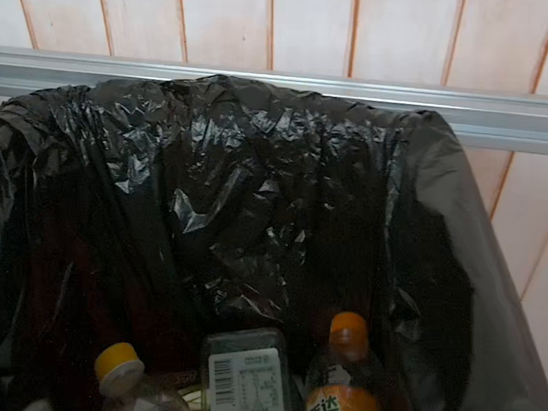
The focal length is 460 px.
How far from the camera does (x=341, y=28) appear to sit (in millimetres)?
348

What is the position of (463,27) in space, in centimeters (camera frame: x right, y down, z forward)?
(13.9, -12.4, 32.9)

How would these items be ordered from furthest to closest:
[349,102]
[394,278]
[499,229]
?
[499,229] > [349,102] > [394,278]

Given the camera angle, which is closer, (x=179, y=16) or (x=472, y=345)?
(x=472, y=345)

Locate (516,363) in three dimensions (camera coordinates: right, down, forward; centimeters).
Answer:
(8.2, 4.9, 16.0)

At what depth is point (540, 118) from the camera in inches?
12.53

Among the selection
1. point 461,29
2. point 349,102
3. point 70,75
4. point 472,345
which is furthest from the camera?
point 70,75

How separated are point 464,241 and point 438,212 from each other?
2.5 cm

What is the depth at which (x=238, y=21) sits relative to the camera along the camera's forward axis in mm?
361

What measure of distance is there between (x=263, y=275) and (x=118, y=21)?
23.3cm

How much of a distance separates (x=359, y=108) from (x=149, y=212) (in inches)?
6.55

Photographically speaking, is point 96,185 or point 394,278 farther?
point 96,185

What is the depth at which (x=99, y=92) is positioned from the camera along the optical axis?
32.0cm

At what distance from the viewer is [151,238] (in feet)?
1.153

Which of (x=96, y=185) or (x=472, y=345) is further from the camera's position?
(x=96, y=185)

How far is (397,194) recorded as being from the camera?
0.913 ft

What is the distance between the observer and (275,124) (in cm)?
30.6

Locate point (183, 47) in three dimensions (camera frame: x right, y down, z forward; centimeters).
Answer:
(-7.7, -12.7, 38.2)

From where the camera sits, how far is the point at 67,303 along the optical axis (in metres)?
0.341

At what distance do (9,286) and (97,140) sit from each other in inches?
4.11

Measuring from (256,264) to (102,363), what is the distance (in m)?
0.130

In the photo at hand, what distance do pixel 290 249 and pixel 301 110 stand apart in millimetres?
104

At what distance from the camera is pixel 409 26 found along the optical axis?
1.105ft
